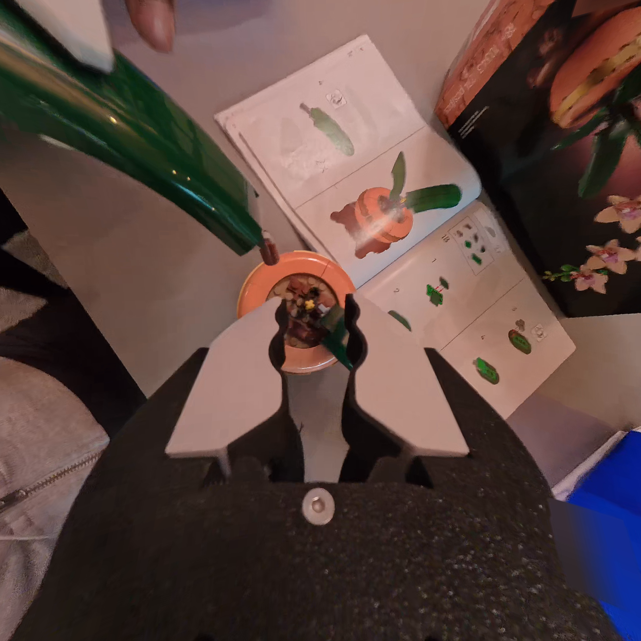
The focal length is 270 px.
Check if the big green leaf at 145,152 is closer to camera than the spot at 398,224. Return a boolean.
true
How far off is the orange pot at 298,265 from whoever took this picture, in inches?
6.8 in
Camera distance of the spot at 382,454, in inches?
2.7 in
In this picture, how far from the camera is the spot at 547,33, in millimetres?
182 mm
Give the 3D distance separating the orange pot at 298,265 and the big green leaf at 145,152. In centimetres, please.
11.6 cm
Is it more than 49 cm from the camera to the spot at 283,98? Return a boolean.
false
